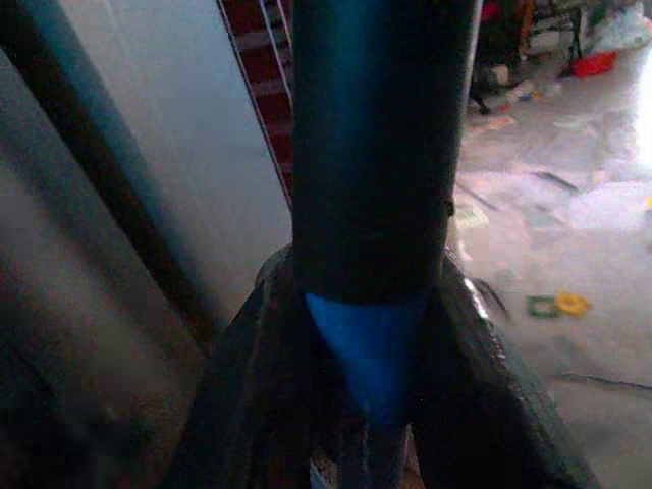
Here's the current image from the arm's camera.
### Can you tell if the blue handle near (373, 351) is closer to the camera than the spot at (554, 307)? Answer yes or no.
Yes.

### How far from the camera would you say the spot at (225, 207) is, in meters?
0.647

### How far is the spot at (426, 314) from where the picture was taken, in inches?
2.7

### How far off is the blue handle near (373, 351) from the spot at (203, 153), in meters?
0.578

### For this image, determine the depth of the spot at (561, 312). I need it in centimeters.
105.1

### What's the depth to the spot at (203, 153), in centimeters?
59.6

